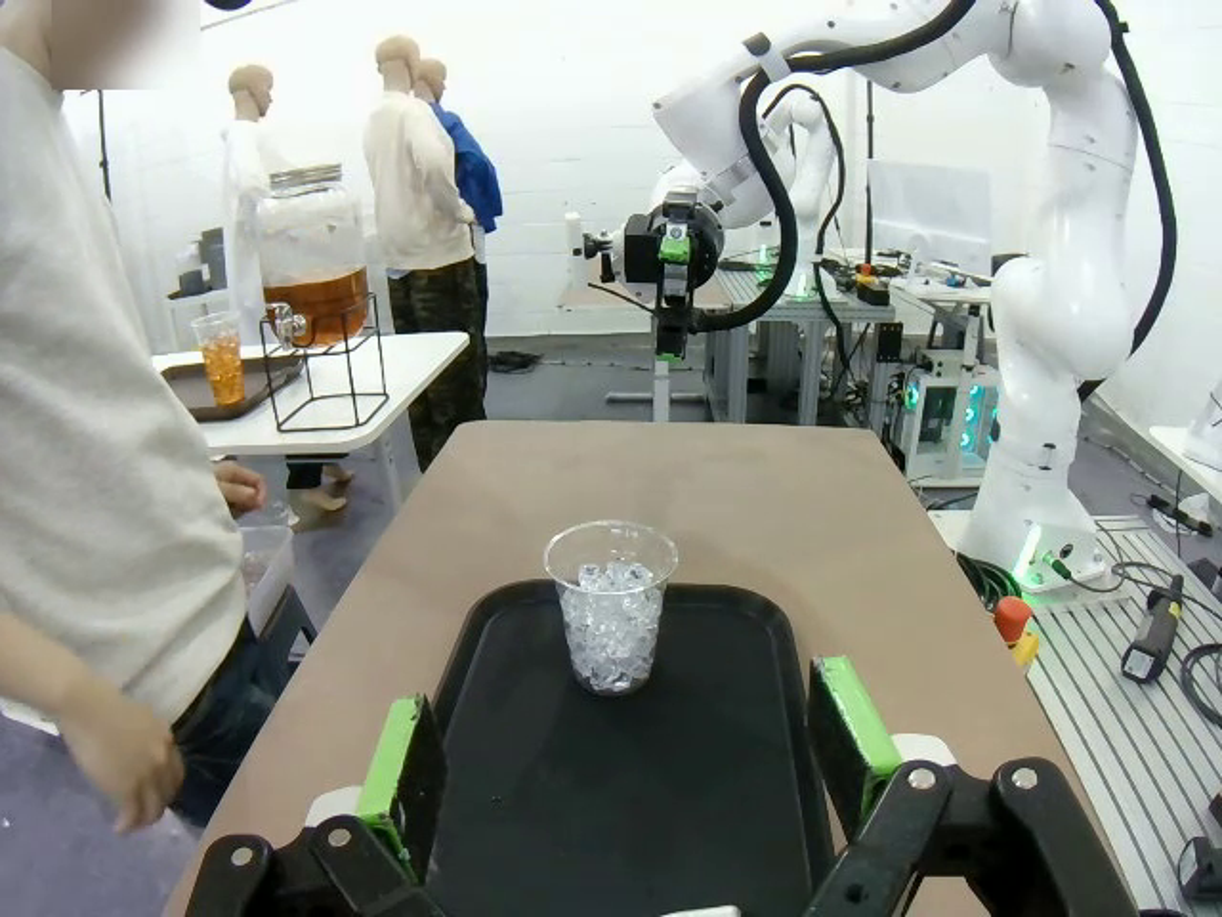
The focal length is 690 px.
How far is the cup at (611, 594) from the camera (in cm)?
50.8
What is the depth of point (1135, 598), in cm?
75.6
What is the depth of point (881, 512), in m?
0.742
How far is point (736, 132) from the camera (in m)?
0.649
